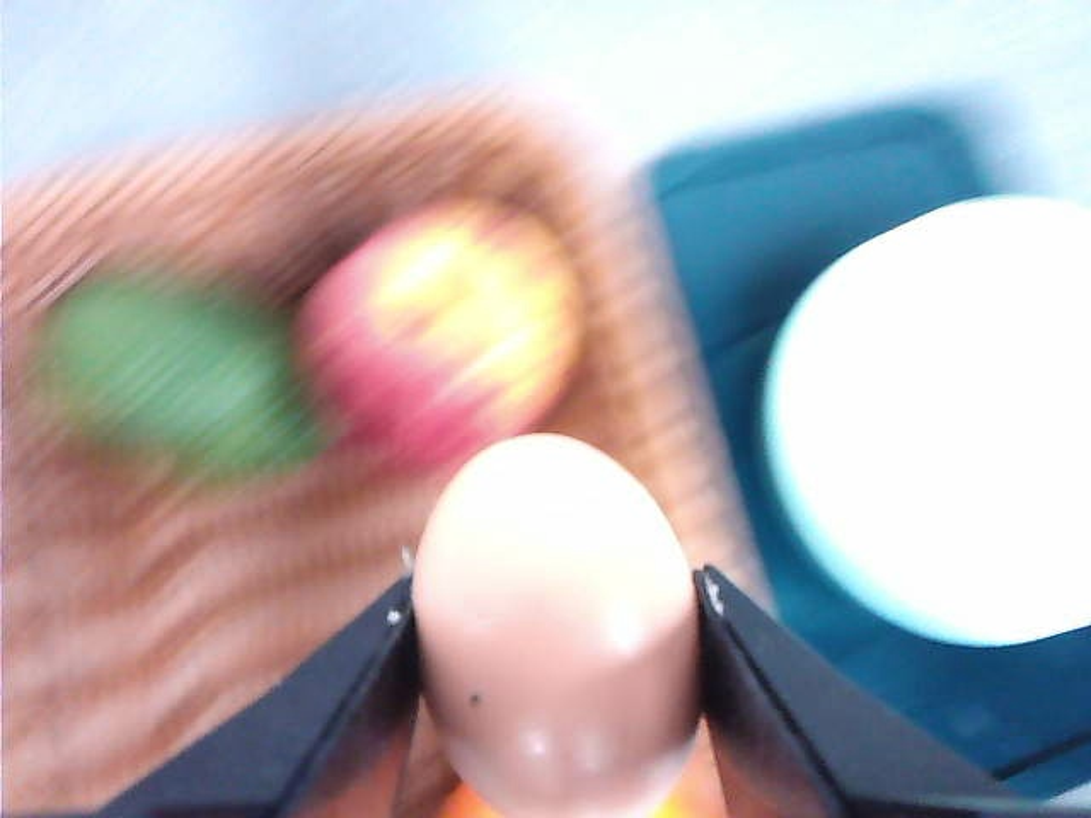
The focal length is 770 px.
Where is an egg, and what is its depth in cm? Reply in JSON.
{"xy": [554, 604], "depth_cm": 10.0}
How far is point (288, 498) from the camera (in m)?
0.26
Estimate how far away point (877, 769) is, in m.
0.07
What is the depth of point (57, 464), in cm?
23.3
